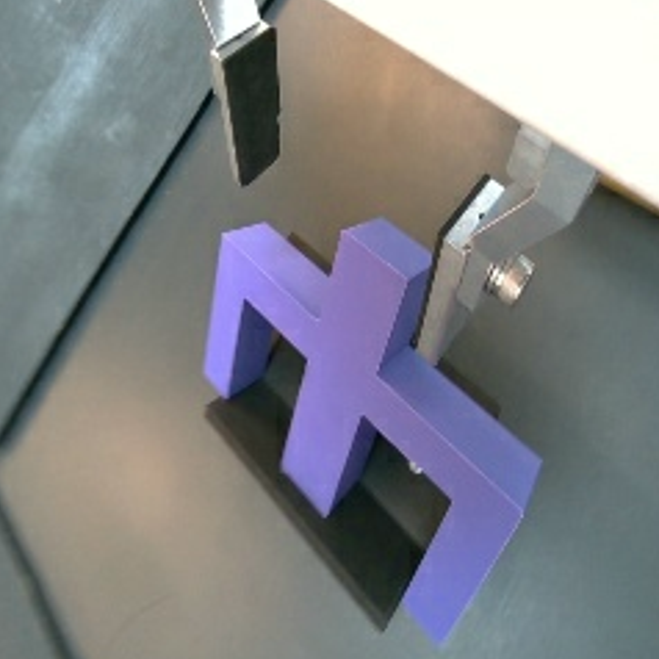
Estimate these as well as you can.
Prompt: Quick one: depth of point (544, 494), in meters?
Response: 0.212

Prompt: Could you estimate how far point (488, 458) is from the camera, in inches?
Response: 6.3

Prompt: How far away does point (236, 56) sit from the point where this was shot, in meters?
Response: 0.136

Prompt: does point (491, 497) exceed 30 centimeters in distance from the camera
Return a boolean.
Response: False

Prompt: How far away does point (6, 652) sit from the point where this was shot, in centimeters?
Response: 24.7

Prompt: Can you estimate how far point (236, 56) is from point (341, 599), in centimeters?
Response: 19.6

